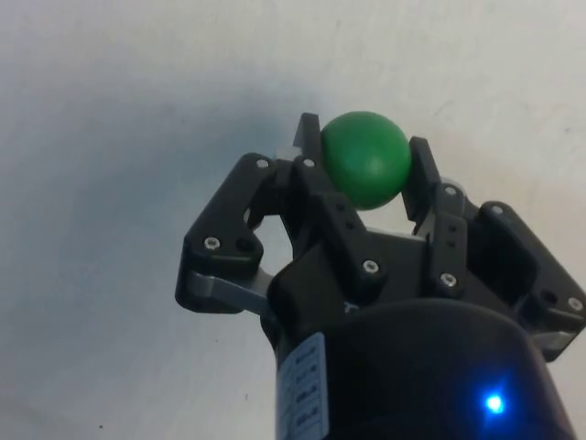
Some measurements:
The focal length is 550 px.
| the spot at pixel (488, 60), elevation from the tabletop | 0.000 m. |
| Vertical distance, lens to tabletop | 0.319 m. |
